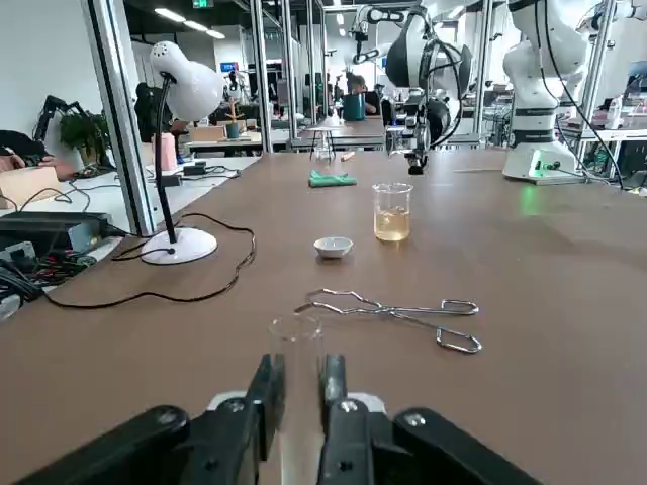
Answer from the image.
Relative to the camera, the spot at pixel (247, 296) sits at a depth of 56.6 cm.
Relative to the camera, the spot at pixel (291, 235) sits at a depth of 80.5 cm.
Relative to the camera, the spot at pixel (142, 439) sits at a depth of 9.5 cm.
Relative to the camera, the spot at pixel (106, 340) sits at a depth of 47.5 cm.
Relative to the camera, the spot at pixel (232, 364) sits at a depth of 42.3 cm.
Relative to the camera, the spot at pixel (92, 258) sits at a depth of 72.8 cm.
